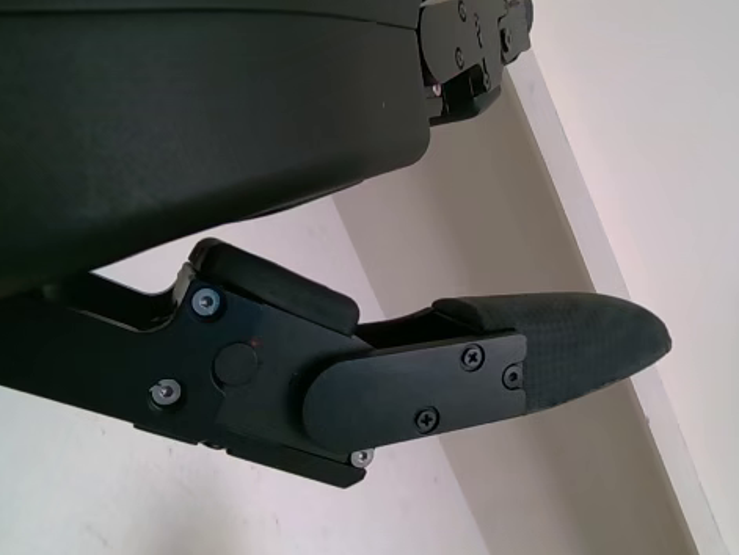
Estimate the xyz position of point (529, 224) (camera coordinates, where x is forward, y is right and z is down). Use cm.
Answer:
(54.5, 14.2, -4.6)

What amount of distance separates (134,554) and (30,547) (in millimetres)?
50

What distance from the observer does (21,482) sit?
8.44 inches

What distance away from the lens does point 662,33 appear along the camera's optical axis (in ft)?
1.664

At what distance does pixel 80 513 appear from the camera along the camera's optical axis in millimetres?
232

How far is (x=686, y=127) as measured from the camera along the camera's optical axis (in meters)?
0.523

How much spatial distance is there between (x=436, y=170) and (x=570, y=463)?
0.324 m

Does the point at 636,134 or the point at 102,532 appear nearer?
the point at 102,532

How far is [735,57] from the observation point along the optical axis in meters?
0.507

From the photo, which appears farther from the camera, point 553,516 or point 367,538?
point 553,516

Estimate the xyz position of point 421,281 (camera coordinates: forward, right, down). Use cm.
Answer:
(56.6, 4.7, 0.4)

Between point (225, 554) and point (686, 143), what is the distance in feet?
1.583

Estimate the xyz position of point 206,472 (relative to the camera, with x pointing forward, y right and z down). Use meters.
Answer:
(0.310, -0.083, 0.099)

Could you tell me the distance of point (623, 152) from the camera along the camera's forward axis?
0.532m

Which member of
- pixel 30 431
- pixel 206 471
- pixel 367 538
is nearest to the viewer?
pixel 30 431

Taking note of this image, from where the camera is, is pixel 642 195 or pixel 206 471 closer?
pixel 206 471

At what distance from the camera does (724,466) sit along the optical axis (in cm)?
59.6

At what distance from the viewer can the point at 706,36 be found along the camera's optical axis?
0.505 metres

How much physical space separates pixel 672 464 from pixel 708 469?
0.197ft

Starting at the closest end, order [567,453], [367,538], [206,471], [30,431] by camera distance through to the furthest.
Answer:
1. [30,431]
2. [206,471]
3. [367,538]
4. [567,453]

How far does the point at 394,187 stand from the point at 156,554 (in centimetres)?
37.0

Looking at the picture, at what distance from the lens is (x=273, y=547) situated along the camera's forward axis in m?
0.338

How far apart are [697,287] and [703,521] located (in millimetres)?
227
